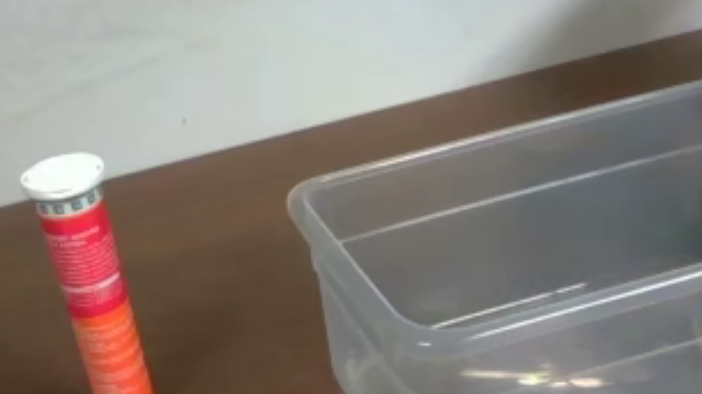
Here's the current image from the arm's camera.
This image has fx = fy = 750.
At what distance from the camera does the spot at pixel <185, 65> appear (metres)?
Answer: 0.611 metres.
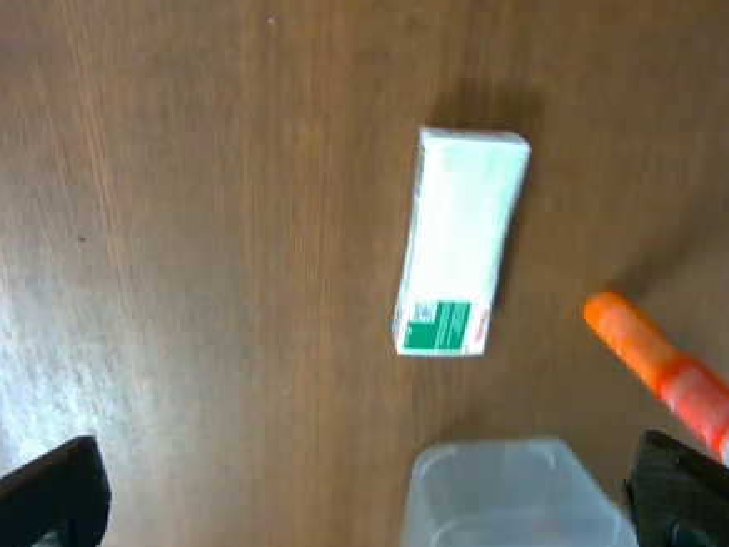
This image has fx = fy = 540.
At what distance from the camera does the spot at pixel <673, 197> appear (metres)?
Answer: 0.315 metres.
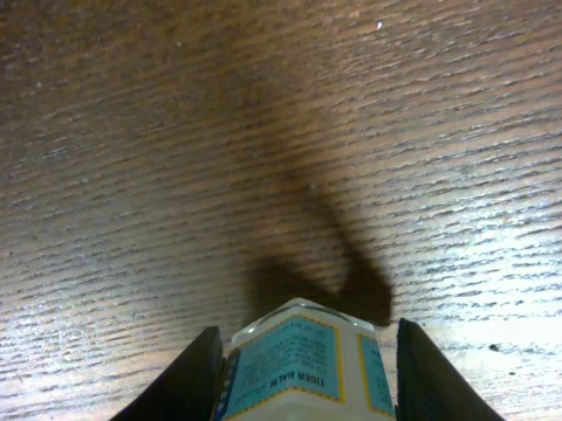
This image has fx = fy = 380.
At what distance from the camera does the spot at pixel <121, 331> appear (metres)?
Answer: 0.110 metres.
